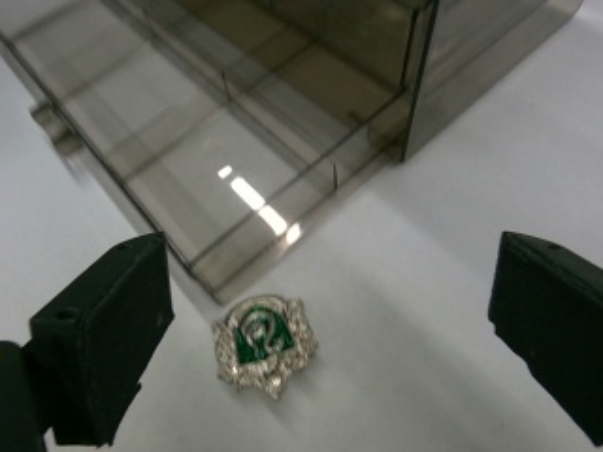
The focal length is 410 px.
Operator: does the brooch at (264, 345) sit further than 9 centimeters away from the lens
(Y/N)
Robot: Y
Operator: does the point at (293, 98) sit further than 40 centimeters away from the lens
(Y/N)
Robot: N
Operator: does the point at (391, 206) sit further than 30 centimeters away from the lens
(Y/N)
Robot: N
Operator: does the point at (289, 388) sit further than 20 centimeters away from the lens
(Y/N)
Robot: N
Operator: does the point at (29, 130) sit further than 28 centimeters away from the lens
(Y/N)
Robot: N
